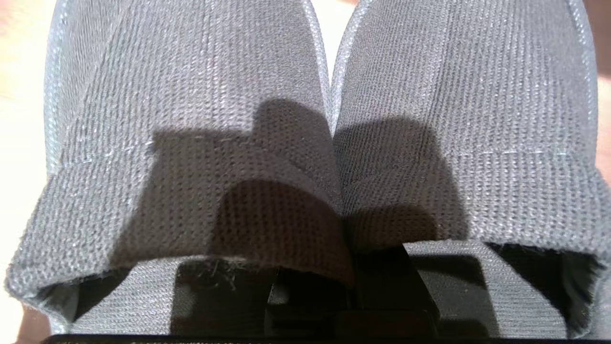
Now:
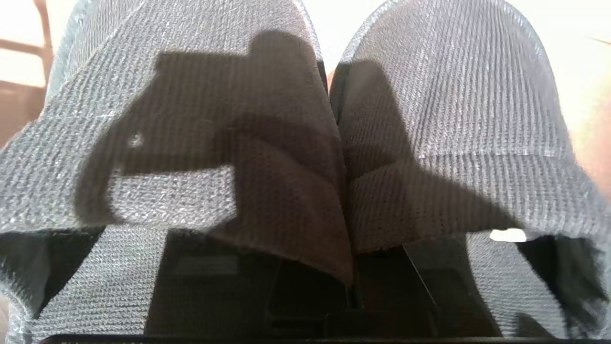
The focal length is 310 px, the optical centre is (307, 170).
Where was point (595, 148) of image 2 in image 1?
out of view
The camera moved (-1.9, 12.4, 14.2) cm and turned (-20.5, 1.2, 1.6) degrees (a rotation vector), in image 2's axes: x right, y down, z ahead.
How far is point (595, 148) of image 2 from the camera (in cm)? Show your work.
Match in image 1: out of view, so can't triangulate
Depth ≈ 44.8 cm
